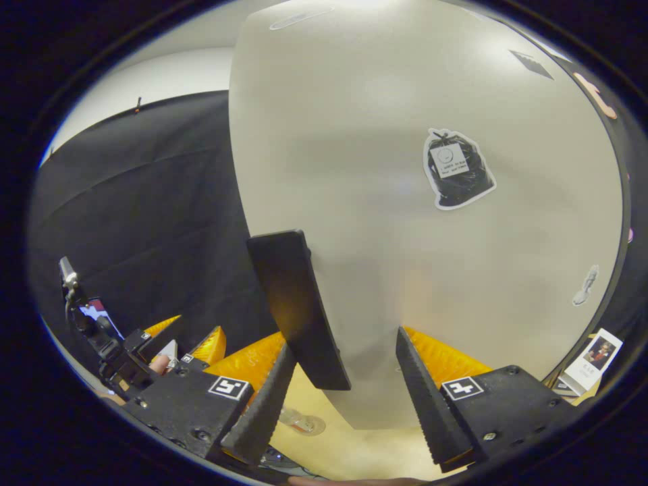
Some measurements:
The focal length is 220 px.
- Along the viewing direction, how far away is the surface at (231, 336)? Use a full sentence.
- The surface at (231, 336) has a depth from the camera of 97.5 centimetres.
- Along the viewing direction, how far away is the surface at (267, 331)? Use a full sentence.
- The surface at (267, 331) has a depth from the camera of 93.6 centimetres.
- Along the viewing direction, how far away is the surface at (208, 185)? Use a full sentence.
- The surface at (208, 185) has a depth from the camera of 109.2 centimetres.
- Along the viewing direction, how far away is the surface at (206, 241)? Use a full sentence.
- The surface at (206, 241) has a depth from the camera of 96.1 centimetres.
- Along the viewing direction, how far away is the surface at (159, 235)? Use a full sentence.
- The surface at (159, 235) has a depth from the camera of 101.9 centimetres.
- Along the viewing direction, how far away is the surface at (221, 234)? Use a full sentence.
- The surface at (221, 234) has a depth from the camera of 95.0 centimetres.
